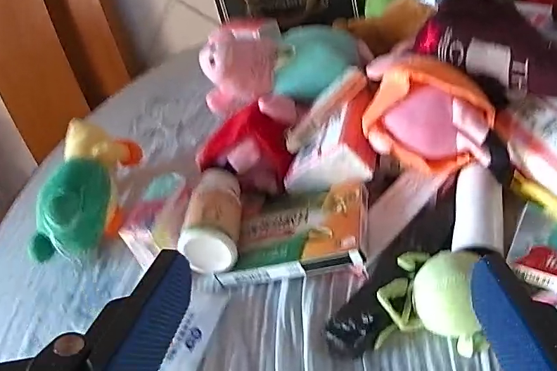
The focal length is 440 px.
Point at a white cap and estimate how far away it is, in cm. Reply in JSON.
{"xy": [209, 251], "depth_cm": 35.7}
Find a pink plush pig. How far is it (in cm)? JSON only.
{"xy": [237, 67], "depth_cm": 43.9}
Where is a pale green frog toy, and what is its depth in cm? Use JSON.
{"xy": [444, 291], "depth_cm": 28.0}
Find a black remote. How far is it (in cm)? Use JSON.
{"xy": [385, 286], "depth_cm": 31.3}
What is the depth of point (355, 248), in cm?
33.4
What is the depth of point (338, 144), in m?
0.387
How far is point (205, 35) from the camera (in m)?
0.959
